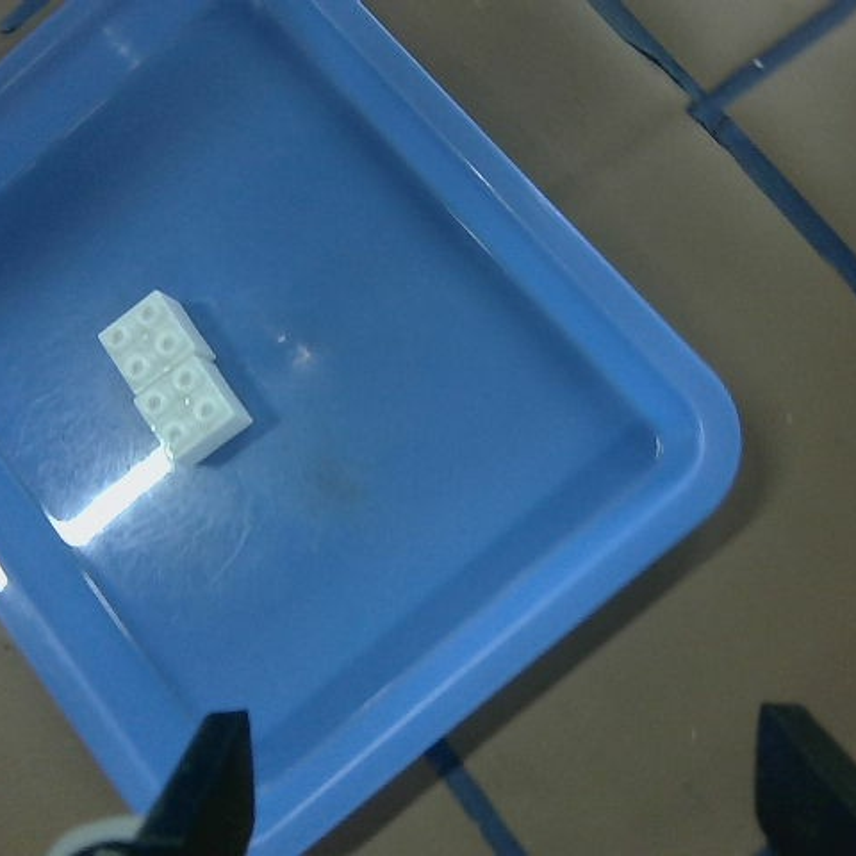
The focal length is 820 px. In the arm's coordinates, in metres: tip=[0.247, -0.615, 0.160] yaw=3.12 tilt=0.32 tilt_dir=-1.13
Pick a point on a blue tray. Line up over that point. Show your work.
Blue tray: pixel (484, 437)
Going straight down, the gripper lands at: (531, 666)
Gap right in the picture ≈ -0.017 m
Gap up in the picture ≈ 0.086 m
Picture right, in the arm's axes = (cos(yaw), sin(yaw)) = (cos(3.12), sin(3.12)) = (-1.000, 0.022)
Picture up, in the arm's axes = (-sin(yaw), cos(yaw)) = (-0.022, -1.000)
Move = gap right · picture right + gap up · picture up = -0.017 · (-1.000, 0.022) + 0.086 · (-0.022, -1.000) = (0.015, -0.086) m
Goal = tip + move = (0.247, -0.615) + (0.015, -0.086) = (0.262, -0.701) m
Distance to move = √(0.015² + (-0.086)²) = 0.087 m
Already lined up (within 0.02 m)? 0.087 ≥ 0.02, so no
